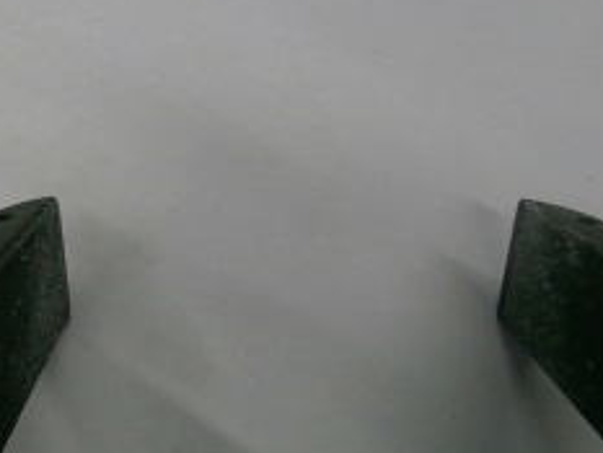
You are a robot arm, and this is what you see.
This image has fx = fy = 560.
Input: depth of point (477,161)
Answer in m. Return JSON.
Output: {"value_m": 0.119}
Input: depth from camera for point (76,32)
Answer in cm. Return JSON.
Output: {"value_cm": 12.5}
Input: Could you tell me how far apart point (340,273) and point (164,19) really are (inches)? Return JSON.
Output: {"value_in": 2.9}
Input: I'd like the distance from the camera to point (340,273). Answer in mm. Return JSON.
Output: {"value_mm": 105}
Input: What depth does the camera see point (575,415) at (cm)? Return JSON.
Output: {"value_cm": 9.8}
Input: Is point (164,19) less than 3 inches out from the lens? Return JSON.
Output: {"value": false}
